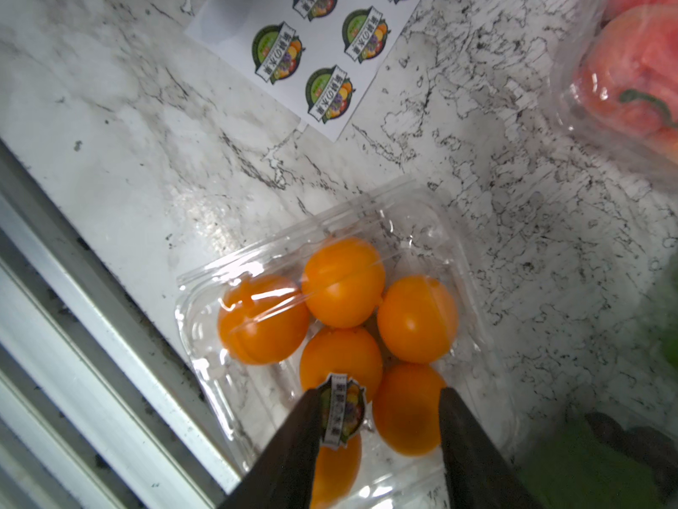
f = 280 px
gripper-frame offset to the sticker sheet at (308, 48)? Left by 34 millimeters, up by 105 millimeters, forward by 87 millimeters
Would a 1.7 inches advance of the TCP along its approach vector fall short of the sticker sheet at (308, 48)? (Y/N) Y
